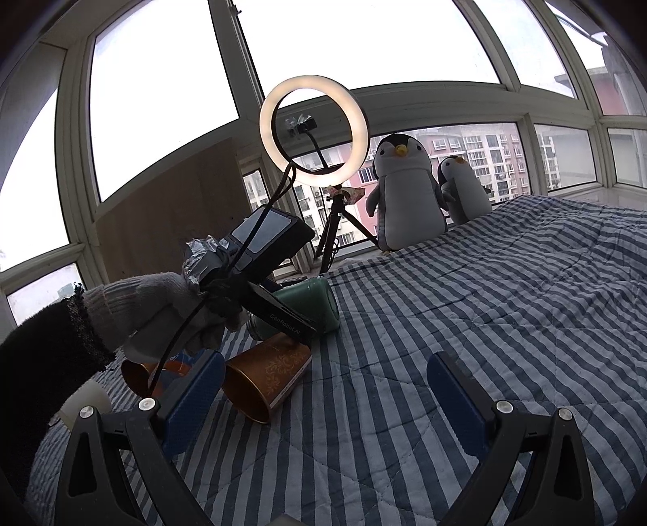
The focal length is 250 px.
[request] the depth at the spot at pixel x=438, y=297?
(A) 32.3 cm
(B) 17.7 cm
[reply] (A)
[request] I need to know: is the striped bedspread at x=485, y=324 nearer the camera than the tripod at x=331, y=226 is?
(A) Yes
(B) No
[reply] (A)
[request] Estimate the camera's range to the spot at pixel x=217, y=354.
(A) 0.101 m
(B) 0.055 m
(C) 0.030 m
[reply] (A)
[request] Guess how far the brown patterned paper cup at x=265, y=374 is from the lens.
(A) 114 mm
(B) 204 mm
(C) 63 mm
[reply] (B)
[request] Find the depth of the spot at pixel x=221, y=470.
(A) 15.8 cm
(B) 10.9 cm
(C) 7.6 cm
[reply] (A)
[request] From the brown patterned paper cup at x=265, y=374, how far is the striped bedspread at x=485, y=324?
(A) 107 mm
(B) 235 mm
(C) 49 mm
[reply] (B)
